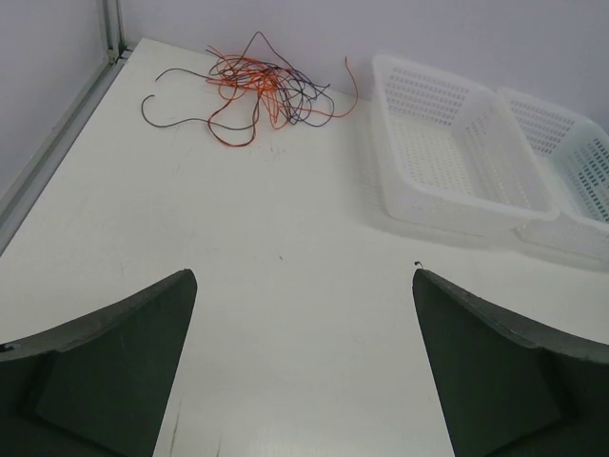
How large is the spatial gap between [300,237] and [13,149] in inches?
14.84

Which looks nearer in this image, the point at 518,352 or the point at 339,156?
the point at 518,352

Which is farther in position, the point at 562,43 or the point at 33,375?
the point at 562,43

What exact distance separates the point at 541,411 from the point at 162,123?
1.946 feet

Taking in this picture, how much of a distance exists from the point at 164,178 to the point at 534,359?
1.639 ft

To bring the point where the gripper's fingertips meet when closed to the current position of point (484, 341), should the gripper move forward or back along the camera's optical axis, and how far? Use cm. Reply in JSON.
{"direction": "back", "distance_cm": 5.9}

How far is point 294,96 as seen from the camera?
0.70 m

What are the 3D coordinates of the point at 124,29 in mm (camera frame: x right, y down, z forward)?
(-333, -372, 673)

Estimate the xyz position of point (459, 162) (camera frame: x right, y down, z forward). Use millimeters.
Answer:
(292, -138, 711)

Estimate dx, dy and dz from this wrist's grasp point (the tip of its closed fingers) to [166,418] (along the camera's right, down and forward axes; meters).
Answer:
(-0.127, 0.151, 0.188)

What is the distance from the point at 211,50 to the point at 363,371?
0.62m

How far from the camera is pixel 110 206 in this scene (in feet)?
1.49

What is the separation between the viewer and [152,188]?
48.6 centimetres

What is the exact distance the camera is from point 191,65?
0.67m

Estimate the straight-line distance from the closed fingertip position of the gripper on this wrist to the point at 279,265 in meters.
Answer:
0.32

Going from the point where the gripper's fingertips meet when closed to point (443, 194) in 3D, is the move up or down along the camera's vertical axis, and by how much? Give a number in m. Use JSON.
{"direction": "up", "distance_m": 0.068}

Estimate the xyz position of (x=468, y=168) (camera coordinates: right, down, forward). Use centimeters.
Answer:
(30.7, -12.4, 70.4)

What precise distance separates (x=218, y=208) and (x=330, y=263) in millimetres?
166

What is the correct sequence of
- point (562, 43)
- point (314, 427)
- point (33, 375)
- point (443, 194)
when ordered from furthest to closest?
point (562, 43) > point (443, 194) > point (314, 427) > point (33, 375)

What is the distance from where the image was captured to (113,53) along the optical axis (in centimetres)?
67.2

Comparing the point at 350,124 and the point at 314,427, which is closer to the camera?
the point at 314,427

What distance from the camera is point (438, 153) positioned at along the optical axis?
2.322 ft

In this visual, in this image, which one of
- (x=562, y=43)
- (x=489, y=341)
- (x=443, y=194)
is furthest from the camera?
(x=562, y=43)

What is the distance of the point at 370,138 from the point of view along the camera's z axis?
2.247 ft

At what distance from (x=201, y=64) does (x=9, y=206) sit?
1.341 ft

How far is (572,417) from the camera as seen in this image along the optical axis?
0.200 ft

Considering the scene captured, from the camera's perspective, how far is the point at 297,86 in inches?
28.37
